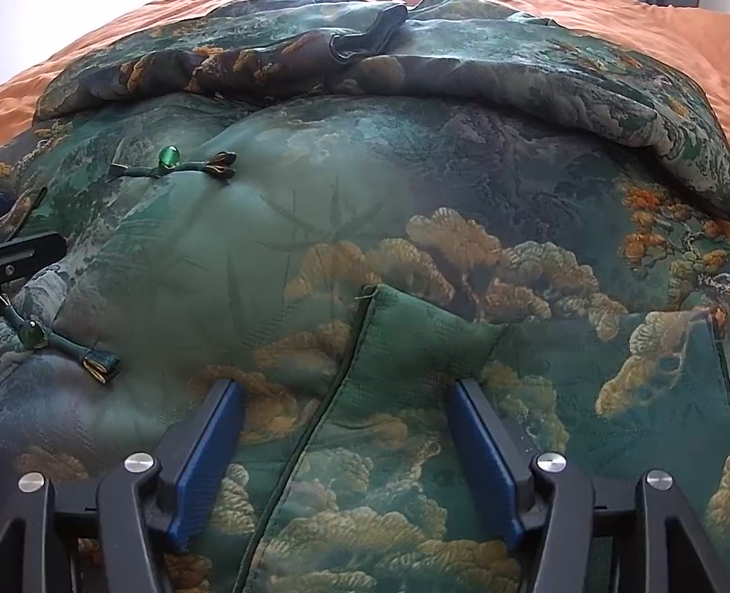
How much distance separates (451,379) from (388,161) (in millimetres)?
87

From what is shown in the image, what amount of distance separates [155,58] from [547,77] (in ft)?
0.803

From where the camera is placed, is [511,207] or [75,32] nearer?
[511,207]

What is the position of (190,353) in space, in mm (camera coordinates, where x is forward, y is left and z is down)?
(115, 54, 18)

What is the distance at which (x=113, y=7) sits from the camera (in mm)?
1371

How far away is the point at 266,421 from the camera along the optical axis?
0.107m

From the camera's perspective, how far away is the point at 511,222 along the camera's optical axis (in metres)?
0.138

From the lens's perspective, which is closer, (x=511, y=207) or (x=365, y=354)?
(x=365, y=354)

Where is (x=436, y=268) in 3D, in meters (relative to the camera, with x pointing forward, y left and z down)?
(0.127, -0.023, -0.009)

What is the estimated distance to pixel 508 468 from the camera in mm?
75

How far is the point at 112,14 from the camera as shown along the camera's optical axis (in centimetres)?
139.1

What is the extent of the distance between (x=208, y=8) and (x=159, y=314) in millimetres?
633

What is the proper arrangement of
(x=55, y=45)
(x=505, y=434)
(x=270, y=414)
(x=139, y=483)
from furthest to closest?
(x=55, y=45) > (x=270, y=414) > (x=505, y=434) > (x=139, y=483)

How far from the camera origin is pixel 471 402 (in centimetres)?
9.8

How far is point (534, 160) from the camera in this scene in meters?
0.154

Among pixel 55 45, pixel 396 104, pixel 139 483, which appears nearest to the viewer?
pixel 139 483

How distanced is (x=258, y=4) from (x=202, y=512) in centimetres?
47.3

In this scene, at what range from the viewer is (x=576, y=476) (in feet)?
0.227

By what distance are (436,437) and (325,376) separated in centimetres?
3.6

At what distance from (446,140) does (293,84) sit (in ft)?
0.325

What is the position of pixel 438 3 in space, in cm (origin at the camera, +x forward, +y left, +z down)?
(33.8, -8.5, -31.6)

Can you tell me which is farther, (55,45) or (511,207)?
(55,45)

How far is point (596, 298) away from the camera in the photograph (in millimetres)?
122
